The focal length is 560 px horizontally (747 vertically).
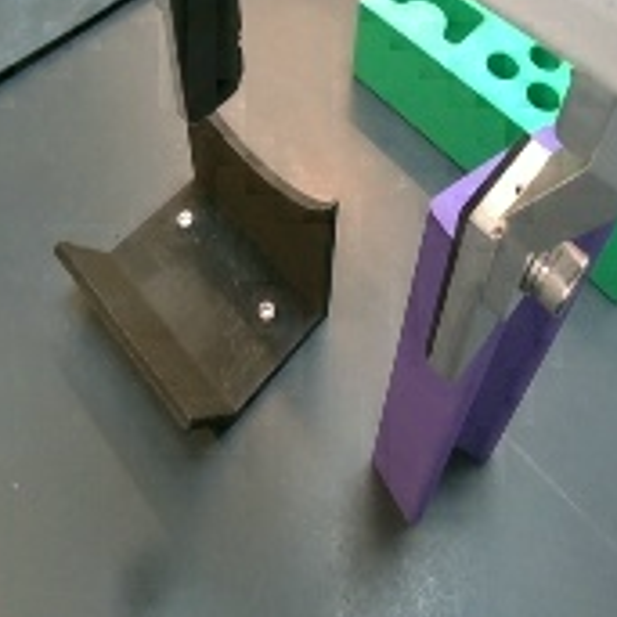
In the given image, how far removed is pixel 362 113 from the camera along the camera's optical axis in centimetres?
42.5

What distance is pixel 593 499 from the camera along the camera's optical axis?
299 mm

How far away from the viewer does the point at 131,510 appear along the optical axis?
0.288m

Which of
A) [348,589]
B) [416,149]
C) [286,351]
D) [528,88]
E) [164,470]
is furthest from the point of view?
[416,149]

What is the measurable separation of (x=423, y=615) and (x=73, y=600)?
0.169 m

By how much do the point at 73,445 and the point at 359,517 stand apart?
156mm

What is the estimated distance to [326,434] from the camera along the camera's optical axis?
0.311m

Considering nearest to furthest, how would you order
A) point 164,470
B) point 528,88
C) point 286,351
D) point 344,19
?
point 164,470 → point 286,351 → point 528,88 → point 344,19

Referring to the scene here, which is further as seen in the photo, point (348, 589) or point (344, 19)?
point (344, 19)

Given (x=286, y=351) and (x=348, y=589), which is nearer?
(x=348, y=589)

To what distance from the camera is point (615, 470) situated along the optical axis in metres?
0.307

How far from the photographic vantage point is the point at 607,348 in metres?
0.341

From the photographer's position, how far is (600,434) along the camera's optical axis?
316 mm

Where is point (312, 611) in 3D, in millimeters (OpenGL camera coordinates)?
(2, -110, -270)

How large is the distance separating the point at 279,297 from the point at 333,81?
166mm

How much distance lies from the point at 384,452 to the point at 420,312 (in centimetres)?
9.3

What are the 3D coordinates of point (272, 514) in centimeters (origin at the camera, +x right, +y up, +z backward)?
(-1.9, -8.0, -29.0)

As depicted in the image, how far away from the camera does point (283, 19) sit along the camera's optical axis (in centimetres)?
47.1

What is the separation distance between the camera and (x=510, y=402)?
26.6cm

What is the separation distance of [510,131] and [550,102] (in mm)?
40

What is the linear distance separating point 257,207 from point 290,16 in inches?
7.84

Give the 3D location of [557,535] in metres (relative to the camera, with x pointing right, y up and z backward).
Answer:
(0.128, -0.088, -0.290)

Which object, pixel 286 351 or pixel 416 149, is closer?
pixel 286 351
